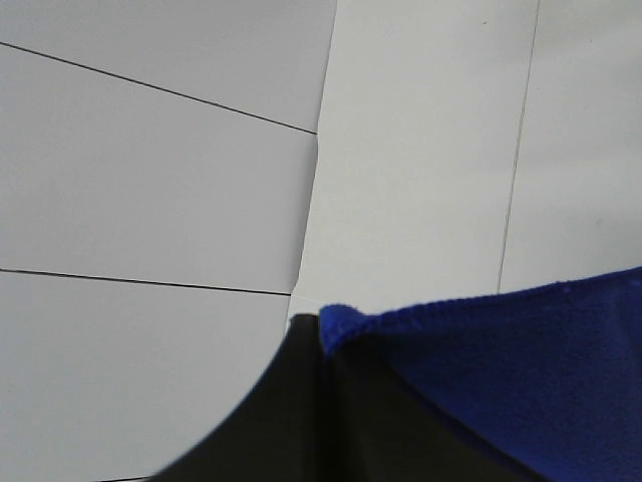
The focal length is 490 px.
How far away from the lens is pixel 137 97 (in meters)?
0.991

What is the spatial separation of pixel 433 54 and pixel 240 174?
480 millimetres

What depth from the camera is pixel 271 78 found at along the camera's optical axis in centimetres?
114.1

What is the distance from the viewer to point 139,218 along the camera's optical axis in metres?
0.996

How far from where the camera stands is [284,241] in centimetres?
116.6

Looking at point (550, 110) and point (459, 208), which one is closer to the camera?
point (550, 110)

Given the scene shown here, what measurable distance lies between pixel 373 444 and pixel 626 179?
24.04 inches

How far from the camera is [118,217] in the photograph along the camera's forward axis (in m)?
0.976

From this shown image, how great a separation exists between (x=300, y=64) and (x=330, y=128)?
168 millimetres

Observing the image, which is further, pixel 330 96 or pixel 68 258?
pixel 330 96

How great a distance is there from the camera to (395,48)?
38.95 inches

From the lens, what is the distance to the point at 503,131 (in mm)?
727

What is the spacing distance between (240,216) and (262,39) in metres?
0.403

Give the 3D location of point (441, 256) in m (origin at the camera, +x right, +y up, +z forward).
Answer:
(0.196, -0.060, 0.793)

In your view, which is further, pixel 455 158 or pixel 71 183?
pixel 71 183

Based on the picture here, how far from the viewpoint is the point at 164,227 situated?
102.1cm

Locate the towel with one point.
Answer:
(523, 372)

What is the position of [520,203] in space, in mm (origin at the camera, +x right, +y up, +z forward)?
(276, 22, 684)
